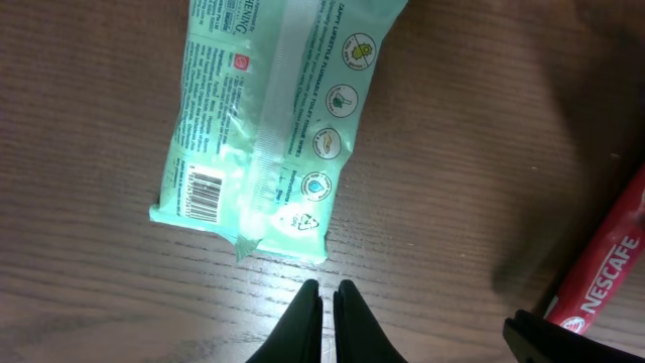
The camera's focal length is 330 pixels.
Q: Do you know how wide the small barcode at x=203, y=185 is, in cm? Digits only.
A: 1.4
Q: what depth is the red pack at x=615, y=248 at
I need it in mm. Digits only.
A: 171
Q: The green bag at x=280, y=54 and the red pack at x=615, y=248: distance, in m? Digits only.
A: 0.195
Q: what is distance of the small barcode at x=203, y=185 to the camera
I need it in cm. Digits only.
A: 13.8
